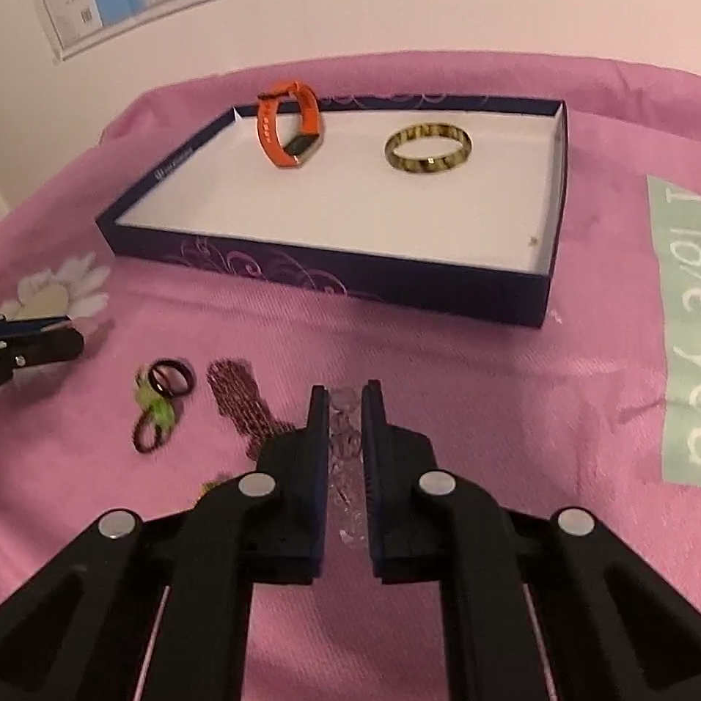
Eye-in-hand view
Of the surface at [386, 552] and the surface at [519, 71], the surface at [519, 71] is lower.
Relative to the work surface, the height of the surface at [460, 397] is 0 millimeters.
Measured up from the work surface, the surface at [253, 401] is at 0 millimeters.
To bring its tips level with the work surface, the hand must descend 40 millimeters.
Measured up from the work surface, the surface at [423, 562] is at 71 millimeters.
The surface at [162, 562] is 82 millimeters above the work surface.
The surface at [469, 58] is 38 millimeters above the work surface.
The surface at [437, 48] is 43 millimeters above the work surface.
